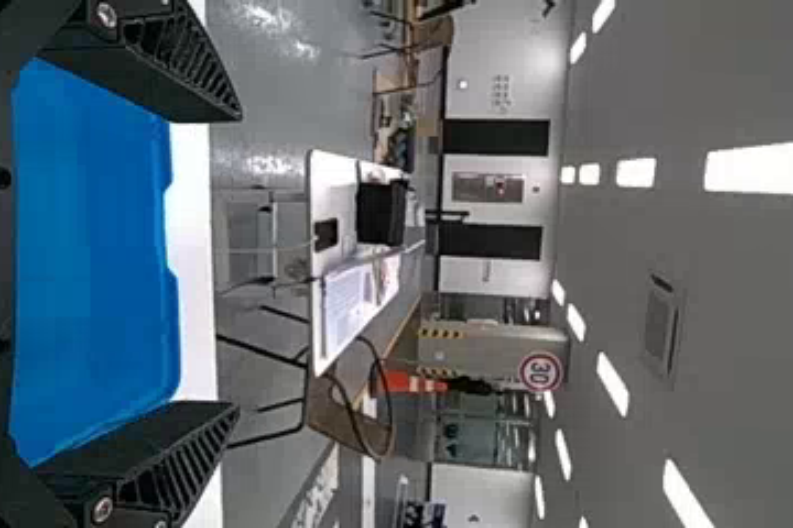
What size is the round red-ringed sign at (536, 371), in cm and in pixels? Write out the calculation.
Actual size: about 40.9 cm
Edges: (520, 371), (560, 371)
Apparent size = 560 - 520 = 40 px
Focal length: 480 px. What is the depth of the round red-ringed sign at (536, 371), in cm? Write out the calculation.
Distance = focal length * actual size / apparent size = 480 * 40.9 / 40 = 490.8 cm
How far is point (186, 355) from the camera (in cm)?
59.6
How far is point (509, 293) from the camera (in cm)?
1030.1
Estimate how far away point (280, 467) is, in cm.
281.2
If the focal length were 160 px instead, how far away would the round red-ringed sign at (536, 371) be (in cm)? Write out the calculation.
Distance = focal length * actual size / apparent size = 160 * 40.9 / 40 = 163.6 cm
